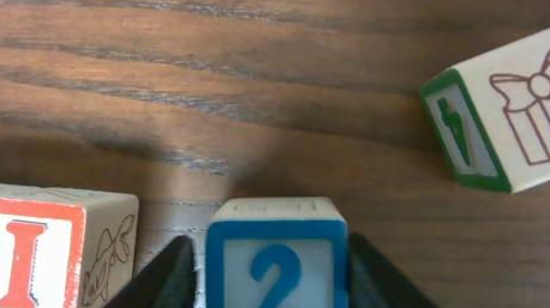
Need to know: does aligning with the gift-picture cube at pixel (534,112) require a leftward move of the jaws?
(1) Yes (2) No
2
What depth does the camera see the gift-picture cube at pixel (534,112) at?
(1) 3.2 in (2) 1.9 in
1
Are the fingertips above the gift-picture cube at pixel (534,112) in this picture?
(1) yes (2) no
2
